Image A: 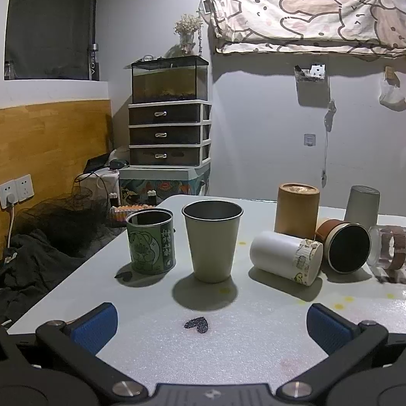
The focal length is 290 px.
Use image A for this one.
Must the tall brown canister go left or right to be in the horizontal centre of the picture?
left
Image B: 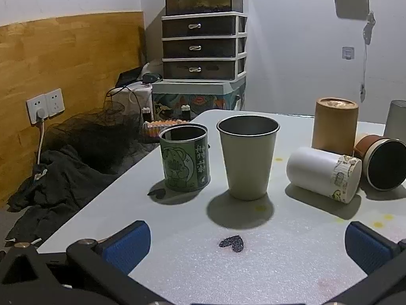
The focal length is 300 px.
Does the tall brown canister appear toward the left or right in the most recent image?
right
